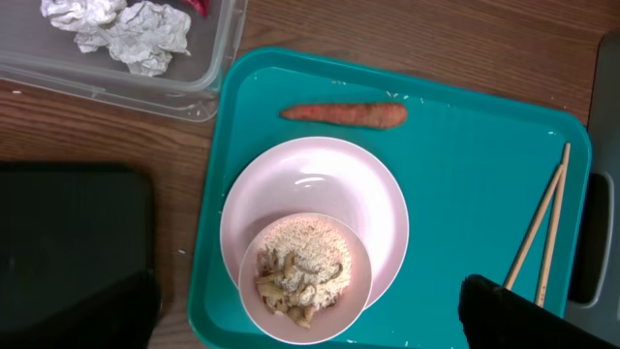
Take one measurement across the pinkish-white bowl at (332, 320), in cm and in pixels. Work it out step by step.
Physical size ≈ 12.3 cm
Opposite edges: (238, 279), (371, 279)
Size in the image = 371 - 238 = 133 px
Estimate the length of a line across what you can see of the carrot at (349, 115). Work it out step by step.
Physical size ≈ 12.3 cm
Opposite edges: (280, 115), (406, 115)
Size in the image = 406 - 280 = 126 px
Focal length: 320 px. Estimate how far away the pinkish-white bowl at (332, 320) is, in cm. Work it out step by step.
Depth = focal length × physical size / size in the image = 320 × 12.3 / 133 = 29.6 cm
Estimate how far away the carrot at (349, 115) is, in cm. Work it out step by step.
Depth = focal length × physical size / size in the image = 320 × 12.3 / 126 = 31.2 cm
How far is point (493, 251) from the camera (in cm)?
35.5
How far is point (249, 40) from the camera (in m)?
0.311
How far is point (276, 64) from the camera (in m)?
0.310
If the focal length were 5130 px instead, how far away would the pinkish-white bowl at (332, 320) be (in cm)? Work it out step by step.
Depth = focal length × physical size / size in the image = 5130 × 12.3 / 133 = 474.4 cm
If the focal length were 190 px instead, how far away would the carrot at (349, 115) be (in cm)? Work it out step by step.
Depth = focal length × physical size / size in the image = 190 × 12.3 / 126 = 18.5 cm
